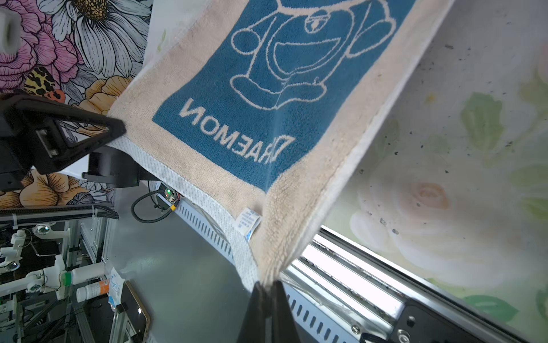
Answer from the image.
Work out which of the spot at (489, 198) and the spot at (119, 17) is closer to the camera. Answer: the spot at (489, 198)
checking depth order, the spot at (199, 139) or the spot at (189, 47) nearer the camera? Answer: the spot at (199, 139)
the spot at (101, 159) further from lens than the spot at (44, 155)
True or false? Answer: true
